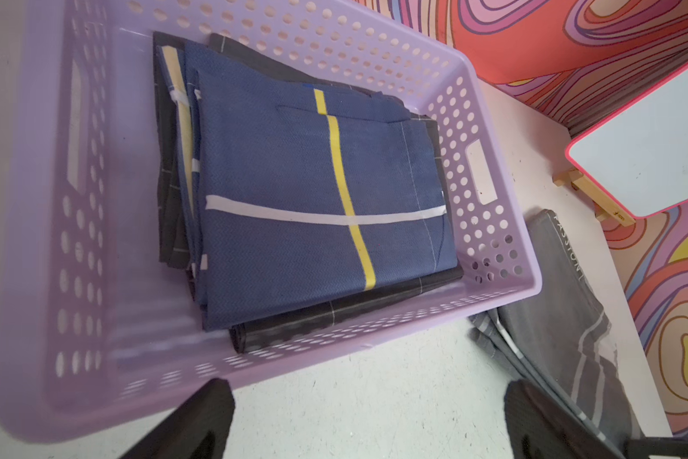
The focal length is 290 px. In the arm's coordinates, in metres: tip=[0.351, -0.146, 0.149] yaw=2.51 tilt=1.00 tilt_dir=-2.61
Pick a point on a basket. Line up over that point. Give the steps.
Basket: at (106, 352)
Going straight down, the gripper lands at: (264, 382)
Error right in the picture ≈ -0.089 m
Error up in the picture ≈ 0.015 m
Picture right, in the arm's axes = (cos(yaw), sin(yaw)) = (cos(2.51), sin(2.51)) = (-0.807, 0.590)
Picture up, in the arm's axes = (-sin(yaw), cos(yaw)) = (-0.590, -0.807)
Move = error right × picture right + error up × picture up = -0.089 × (-0.807, 0.590) + 0.015 × (-0.590, -0.807) = (0.063, -0.065) m
Target = tip + move = (0.351, -0.146) + (0.063, -0.065) = (0.414, -0.211) m
Distance to move = √(0.063² + (-0.065)²) = 0.091 m
Lined up already (within 0.02 m)? 0.091 ≥ 0.02, so no
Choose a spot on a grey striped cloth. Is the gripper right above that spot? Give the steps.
Grey striped cloth: at (542, 334)
Going straight down, the gripper lands at: (264, 382)
Error right in the picture ≈ 0.329 m
Error up in the picture ≈ 0.043 m
Picture right, in the arm's axes = (cos(yaw), sin(yaw)) = (cos(2.51), sin(2.51)) = (-0.807, 0.590)
Picture up, in the arm's axes = (-sin(yaw), cos(yaw)) = (-0.590, -0.807)
Move = error right × picture right + error up × picture up = 0.329 × (-0.807, 0.590) + 0.043 × (-0.590, -0.807) = (-0.291, 0.159) m
Target = tip + move = (0.351, -0.146) + (-0.291, 0.159) = (0.060, 0.013) m
Distance to move = √((-0.291)² + 0.159²) = 0.332 m
Lined up (within 0.02 m)? 0.332 ≥ 0.02, so no
